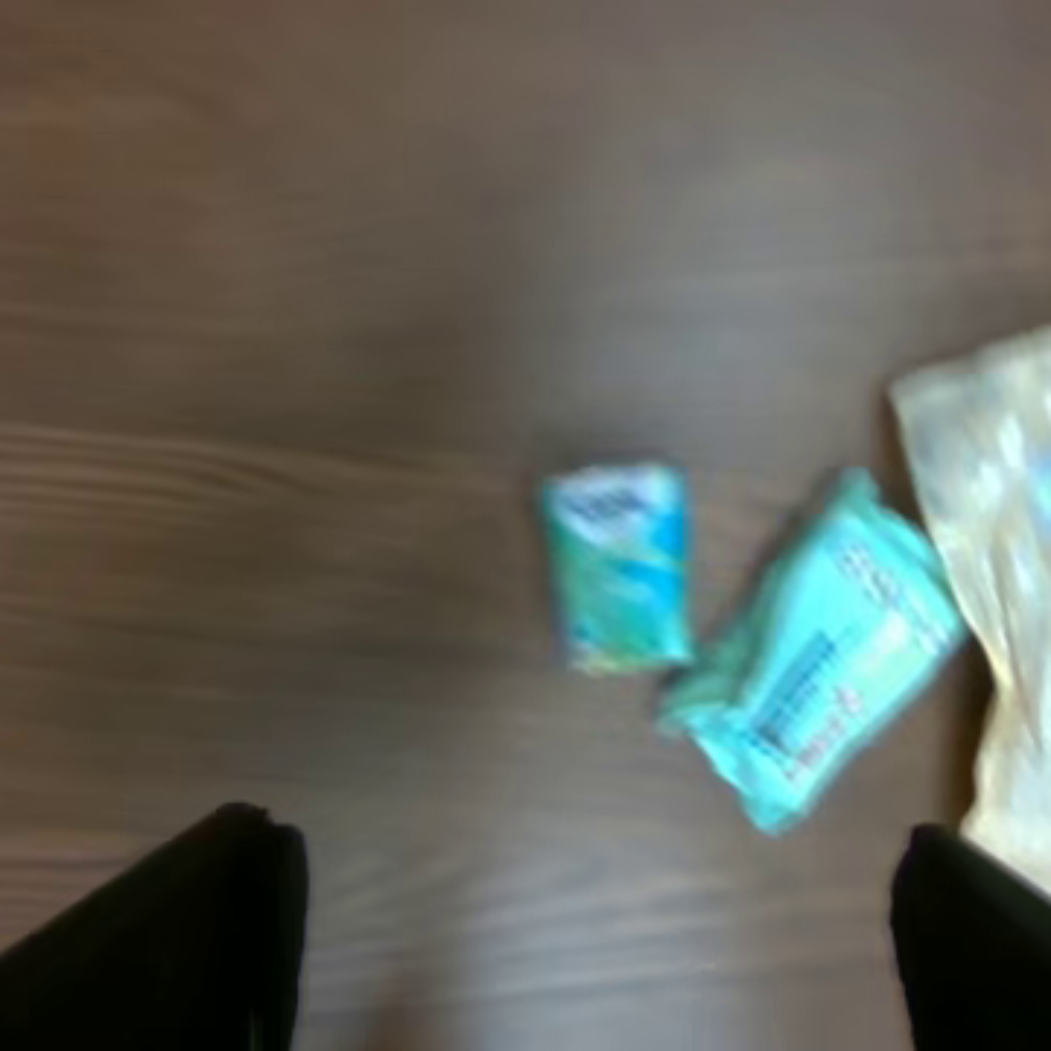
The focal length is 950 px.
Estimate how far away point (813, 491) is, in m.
0.37
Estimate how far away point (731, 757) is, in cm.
36.2
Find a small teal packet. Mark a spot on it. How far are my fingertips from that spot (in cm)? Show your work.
Where the fingertips would meet: pixel (585, 864), depth ≈ 9.5 cm
Small teal packet: pixel (813, 670), depth ≈ 35.6 cm
Forward = object depth - fingertip depth = 35.6 - 9.5 = 26.1 cm
Right of the fingertips ≈ 8.3 cm
Down from the fingertips ≈ 1.9 cm
Straight-line distance = sqrt(forward^2 + right^2 + down^2) = sqrt(26.1^2 + 8.3^2 + 1.9^2) = 27.5 cm
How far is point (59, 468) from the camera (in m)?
0.35
